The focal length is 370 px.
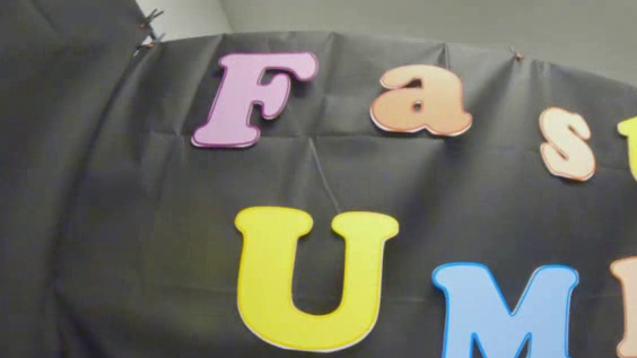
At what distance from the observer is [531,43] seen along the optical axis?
1947 mm

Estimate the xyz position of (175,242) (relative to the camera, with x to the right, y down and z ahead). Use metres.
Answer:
(-0.341, 0.147, 0.789)

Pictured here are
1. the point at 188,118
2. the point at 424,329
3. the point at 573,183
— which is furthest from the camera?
the point at 188,118

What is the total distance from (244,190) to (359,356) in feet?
1.61

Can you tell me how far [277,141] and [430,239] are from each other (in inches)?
18.23

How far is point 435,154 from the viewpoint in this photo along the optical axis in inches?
33.36

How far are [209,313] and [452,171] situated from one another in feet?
2.19

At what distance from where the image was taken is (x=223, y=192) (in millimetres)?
846

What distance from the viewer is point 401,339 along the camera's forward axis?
0.66m

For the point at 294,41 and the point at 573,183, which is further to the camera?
the point at 294,41

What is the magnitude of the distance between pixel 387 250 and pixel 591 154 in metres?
0.67

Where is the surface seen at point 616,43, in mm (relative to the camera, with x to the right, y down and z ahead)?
(1802, -1168, 1637)

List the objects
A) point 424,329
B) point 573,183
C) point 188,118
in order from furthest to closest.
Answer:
point 188,118 → point 573,183 → point 424,329

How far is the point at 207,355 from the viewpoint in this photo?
66.1 centimetres

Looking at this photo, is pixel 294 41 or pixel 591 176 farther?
pixel 294 41

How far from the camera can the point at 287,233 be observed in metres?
0.79

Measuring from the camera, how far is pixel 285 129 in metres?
0.93

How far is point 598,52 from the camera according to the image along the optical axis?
174.9 cm

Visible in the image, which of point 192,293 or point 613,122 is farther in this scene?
point 613,122

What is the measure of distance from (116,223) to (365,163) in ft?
2.13

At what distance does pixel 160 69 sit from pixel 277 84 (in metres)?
0.44

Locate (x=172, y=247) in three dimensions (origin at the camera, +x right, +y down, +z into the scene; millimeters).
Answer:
(-349, 160, 782)

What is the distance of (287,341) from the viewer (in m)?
0.67
